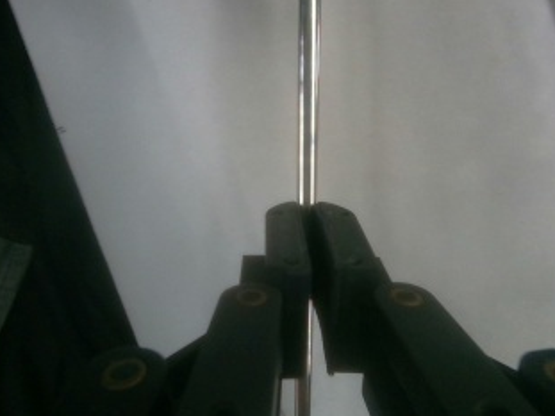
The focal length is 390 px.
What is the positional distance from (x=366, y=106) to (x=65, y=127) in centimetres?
12.7

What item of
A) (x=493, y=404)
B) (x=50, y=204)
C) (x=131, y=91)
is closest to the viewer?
(x=493, y=404)

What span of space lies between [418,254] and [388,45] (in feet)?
0.299

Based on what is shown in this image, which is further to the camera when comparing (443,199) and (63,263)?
(63,263)

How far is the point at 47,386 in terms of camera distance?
22.2 cm

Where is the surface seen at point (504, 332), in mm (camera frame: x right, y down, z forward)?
(101, 56, 174)

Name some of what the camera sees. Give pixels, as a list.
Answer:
- rod [306,100]

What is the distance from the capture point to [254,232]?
0.542 feet

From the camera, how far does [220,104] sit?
16.3 centimetres

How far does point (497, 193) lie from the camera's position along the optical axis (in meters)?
0.172

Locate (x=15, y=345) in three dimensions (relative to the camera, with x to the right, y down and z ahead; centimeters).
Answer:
(-14.6, 7.7, 21.3)

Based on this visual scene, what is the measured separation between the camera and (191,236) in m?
0.164

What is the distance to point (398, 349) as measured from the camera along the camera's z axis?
5.8 centimetres

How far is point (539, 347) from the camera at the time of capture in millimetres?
175

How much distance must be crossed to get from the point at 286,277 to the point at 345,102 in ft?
0.376

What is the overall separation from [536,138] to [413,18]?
7.6 cm

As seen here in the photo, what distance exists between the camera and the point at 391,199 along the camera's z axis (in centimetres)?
16.9

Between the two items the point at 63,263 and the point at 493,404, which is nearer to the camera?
the point at 493,404
